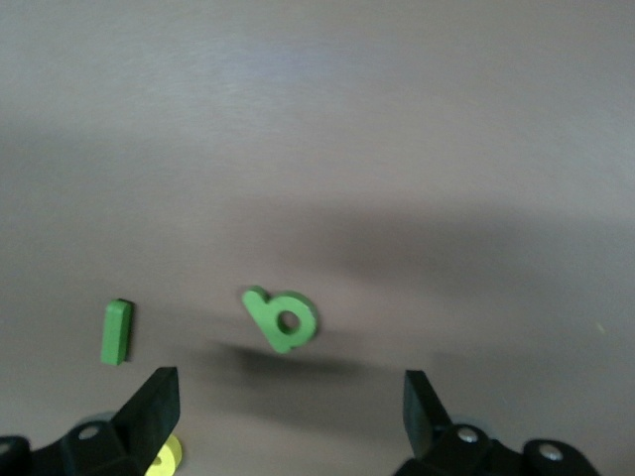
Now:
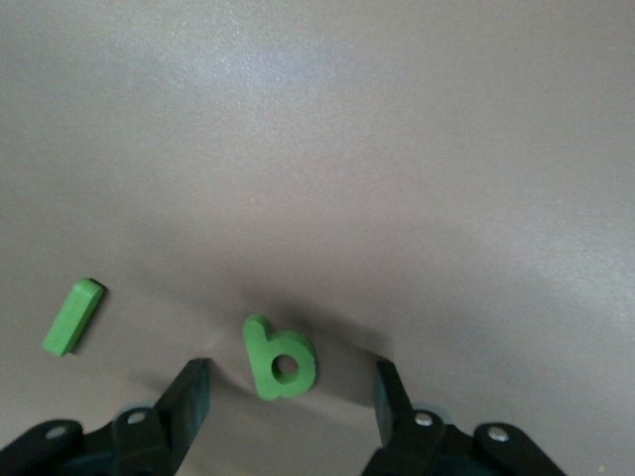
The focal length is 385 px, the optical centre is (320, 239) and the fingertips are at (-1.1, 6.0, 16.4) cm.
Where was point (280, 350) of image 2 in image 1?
[278, 308]
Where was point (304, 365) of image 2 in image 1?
[302, 315]
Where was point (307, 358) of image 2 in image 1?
[302, 308]
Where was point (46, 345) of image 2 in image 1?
[104, 359]
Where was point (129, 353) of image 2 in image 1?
[168, 347]
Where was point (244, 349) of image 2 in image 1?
[250, 316]
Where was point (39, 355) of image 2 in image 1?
[103, 369]
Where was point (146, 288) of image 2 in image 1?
[162, 292]
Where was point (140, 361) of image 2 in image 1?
[178, 350]
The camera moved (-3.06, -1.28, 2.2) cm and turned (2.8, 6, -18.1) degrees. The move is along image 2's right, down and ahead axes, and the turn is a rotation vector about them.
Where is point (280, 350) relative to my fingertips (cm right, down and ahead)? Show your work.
In image 1: (278, 308)
Lens distortion: small
With the camera's turn undone = (278, 308) rotated by (-2.8, -6, 18.1) degrees = (214, 305)
Disparity in x = 214 - 280 = -66 px
Pixels from centre = 214 - 320 = -106 px
Depth = (focal length × move right - pixels from centre × move ahead) / disparity = (385 × (-3.06) - (-106) × 2.2) / (-66) = (-1178.1 - (-233.2)) / (-66) = -944.9 / (-66) = 14.3 cm
Right of the camera = (x - centre x) × depth / focal length = (280 - 320) × 14.3 / 385 = -1.5 cm
Down from the camera = (y - centre y) × depth / focal length = (350 - 239) × 14.3 / 385 = 4.1 cm
Offset = (right, down, depth) - fingertips = (-1.5, 4.1, 14.3) - (-1.1, 6.0, 16.4) = (-0.4, -1.9, -2.1) cm
Between the fingers? no
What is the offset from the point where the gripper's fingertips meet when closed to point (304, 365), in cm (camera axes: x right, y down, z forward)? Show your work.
In image 1: (302, 315)
Lens distortion: small
With the camera's turn undone = (302, 315) rotated by (-2.8, -6, 18.1) degrees = (235, 320)
Disparity in x = 235 - 304 = -69 px
Pixels from centre = 235 - 320 = -85 px
Depth = (focal length × move right - pixels from centre × move ahead) / disparity = (385 × (-3.06) - (-85) × 2.2) / (-69) = (-1178.1 - (-187)) / (-69) = -991.1 / (-69) = 14.4 cm
Right of the camera = (x - centre x) × depth / focal length = (304 - 320) × 14.4 / 385 = -0.6 cm
Down from the camera = (y - centre y) × depth / focal length = (365 - 239) × 14.4 / 385 = 4.7 cm
Offset = (right, down, depth) - fingertips = (-0.6, 4.7, 14.4) - (-1.1, 6.0, 16.4) = (0.5, -1.3, -2.0) cm
Between the fingers? maybe
